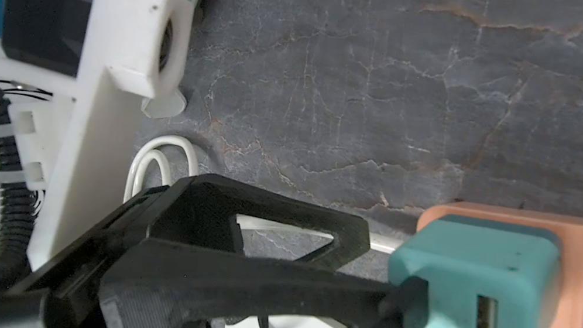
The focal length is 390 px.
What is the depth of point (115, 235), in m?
0.127
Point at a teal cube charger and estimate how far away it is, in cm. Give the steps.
Location: (473, 291)
Edges: (388, 267), (544, 307)
Apparent size = sqrt((544 - 388)^2 + (307 - 267)^2) = 161 px
True size: about 4.3 cm
Depth = focal length * true size / apparent size = 390 * 4.3 / 161 = 10.4 cm
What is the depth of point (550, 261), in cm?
10.8
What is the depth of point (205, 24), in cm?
30.9
